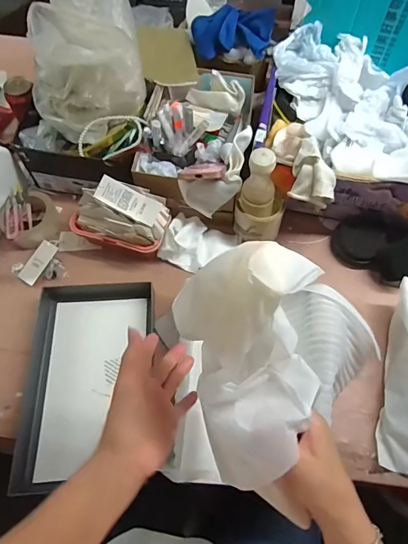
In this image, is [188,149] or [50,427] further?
[188,149]

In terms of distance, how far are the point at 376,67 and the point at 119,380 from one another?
2.337 feet

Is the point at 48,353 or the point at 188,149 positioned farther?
the point at 188,149

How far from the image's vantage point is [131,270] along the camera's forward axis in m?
0.706

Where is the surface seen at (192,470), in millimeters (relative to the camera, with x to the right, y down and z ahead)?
(-13, 244, 474)

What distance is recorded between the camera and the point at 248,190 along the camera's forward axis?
0.649m

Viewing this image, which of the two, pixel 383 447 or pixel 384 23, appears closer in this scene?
pixel 383 447

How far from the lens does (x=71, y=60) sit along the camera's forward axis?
636mm

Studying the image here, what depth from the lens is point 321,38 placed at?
72.6 centimetres

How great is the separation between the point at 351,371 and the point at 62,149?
0.668 metres

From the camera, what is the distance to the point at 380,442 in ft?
1.831

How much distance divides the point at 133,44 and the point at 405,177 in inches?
19.92

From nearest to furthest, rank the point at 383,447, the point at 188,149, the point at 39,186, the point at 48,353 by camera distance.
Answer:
1. the point at 383,447
2. the point at 48,353
3. the point at 188,149
4. the point at 39,186

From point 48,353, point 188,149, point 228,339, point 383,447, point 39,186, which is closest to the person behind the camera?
point 228,339

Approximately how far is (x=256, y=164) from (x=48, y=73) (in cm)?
39.2

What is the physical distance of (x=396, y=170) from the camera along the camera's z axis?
61.9 cm

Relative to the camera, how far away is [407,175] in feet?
1.973

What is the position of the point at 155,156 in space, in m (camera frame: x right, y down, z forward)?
(-0.087, -0.210, 0.705)

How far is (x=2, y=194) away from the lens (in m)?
0.721

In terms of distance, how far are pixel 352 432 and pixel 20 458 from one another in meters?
0.481

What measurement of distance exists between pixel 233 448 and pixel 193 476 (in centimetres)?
16.0

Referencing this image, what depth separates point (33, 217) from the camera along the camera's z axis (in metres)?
0.747

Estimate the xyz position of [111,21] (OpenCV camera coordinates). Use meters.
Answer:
(-0.151, -0.410, 0.641)
